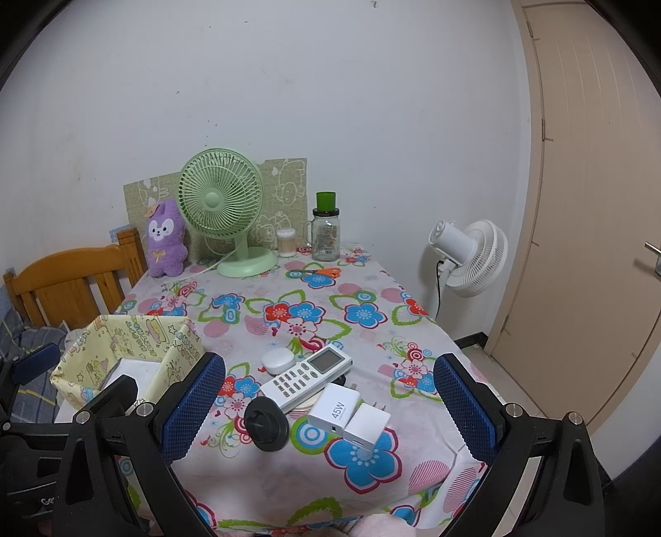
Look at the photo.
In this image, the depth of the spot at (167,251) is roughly 60.6cm.
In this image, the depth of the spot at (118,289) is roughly 67.3cm.
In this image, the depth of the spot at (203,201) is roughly 48.7cm.
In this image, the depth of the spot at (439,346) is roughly 39.2cm.
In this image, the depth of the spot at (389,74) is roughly 60.8cm.
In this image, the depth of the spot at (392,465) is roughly 22.0cm.
